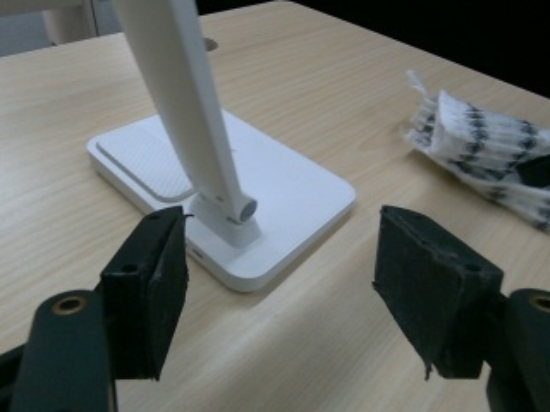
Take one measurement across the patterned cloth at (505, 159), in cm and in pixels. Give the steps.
True span: about 6.9 cm
Edges: (491, 200), (520, 121)
Apparent span = sqrt((520 - 491)^2 + (200 - 121)^2) = 84 px
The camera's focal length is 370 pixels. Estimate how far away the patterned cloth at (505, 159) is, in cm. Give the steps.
Distance = focal length * true span / apparent span = 370 * 6.9 / 84 = 30.4 cm
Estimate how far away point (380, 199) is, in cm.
28.4
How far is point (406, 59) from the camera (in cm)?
49.2
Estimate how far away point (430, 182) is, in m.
0.304
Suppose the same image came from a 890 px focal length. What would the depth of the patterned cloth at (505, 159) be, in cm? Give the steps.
Distance = focal length * true span / apparent span = 890 * 6.9 / 84 = 73.1 cm
